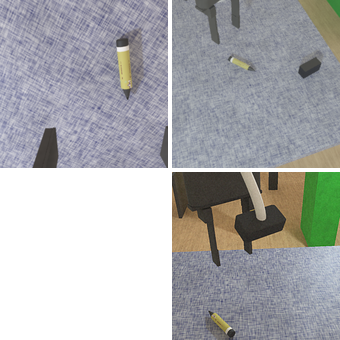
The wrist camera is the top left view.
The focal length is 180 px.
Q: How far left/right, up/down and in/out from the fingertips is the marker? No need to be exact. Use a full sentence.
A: The three-part move needed to put the fingertips on the marker is 4 centimetres to the right, 0 centimetres up and 14 centimetres forward.
